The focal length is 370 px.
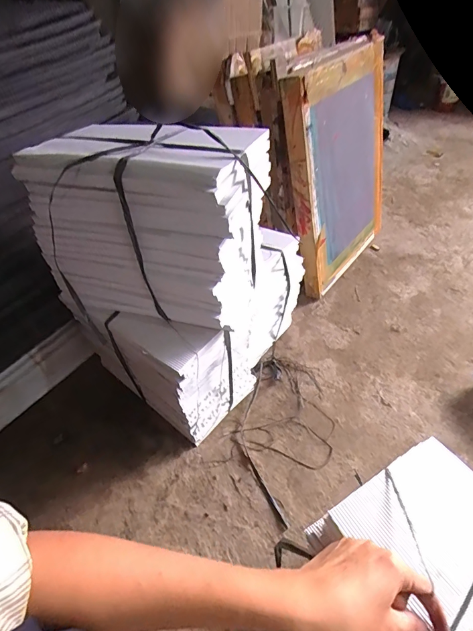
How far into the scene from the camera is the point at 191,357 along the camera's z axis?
19.90 inches

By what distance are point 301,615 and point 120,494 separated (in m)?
0.427

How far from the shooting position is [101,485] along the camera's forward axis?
1.996 feet

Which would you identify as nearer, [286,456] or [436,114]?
[286,456]

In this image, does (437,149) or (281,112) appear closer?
(281,112)

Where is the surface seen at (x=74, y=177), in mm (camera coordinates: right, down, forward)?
(-194, -165, 444)

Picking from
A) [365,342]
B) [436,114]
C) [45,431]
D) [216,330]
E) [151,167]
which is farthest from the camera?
[436,114]

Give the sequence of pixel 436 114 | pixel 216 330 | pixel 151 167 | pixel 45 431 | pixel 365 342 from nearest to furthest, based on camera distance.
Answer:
pixel 151 167 → pixel 216 330 → pixel 45 431 → pixel 365 342 → pixel 436 114

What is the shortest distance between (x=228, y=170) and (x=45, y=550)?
366 mm

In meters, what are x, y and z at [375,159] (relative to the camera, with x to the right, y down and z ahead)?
(0.349, -0.392, 0.935)

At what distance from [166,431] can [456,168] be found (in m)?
1.415

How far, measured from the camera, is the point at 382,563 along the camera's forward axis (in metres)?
0.279

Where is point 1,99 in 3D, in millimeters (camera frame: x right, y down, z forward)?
(-372, -342, 590)

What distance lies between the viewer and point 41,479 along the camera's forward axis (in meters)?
0.615

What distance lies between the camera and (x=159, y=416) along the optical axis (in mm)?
691

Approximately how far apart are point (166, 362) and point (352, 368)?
0.403 metres

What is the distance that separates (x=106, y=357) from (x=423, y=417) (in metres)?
0.613

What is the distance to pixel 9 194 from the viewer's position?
63.2 centimetres

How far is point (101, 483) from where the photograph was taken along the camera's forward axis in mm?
612

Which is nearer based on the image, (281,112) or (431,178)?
(281,112)

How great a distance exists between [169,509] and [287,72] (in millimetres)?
772

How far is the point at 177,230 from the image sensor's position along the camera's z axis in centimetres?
44.4

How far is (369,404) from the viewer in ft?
2.231
